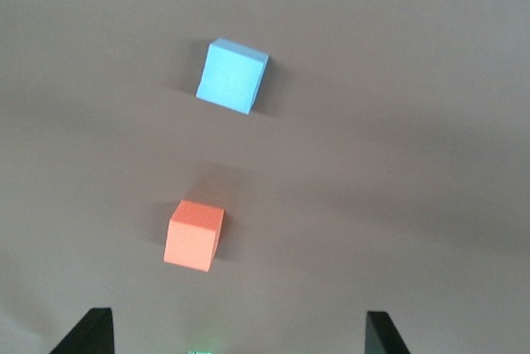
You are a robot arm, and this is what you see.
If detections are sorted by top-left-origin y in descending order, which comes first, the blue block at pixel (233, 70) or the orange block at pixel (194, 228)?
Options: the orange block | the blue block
the orange block
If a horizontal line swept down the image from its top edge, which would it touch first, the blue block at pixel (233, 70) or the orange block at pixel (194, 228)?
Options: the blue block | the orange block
the blue block
